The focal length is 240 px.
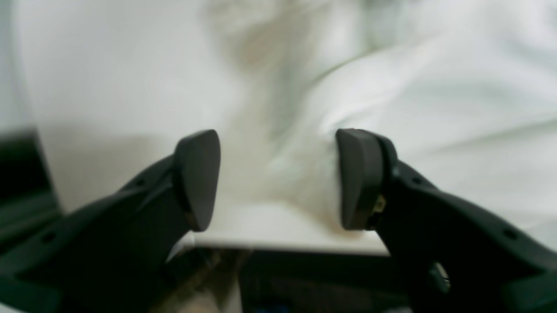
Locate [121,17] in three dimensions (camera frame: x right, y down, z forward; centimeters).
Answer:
(-14.2, -12.5, 20.6)

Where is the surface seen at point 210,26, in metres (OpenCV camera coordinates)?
(-0.059, -0.108, 0.192)

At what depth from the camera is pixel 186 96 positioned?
0.212 m

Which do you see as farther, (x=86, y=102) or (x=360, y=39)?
(x=86, y=102)

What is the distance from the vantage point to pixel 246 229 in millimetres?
234

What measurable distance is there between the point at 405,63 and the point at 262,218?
0.564ft

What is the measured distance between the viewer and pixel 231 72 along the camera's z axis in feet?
0.649

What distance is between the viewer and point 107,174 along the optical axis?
0.257m

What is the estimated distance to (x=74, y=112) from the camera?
0.243m

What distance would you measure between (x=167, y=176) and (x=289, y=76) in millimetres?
133

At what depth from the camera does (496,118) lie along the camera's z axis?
0.483 feet

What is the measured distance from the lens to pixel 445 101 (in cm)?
15.6

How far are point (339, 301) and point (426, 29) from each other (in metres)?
0.495

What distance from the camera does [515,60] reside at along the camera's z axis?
0.138 meters

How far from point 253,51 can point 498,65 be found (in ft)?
0.541

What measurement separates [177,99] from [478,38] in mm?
228

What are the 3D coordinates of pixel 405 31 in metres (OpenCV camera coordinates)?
(0.081, -0.085, 0.157)

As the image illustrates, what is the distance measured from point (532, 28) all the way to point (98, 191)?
0.394m

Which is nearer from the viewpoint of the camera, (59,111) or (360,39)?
(360,39)

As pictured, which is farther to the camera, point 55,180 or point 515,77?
point 55,180

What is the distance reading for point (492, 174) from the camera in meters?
0.154
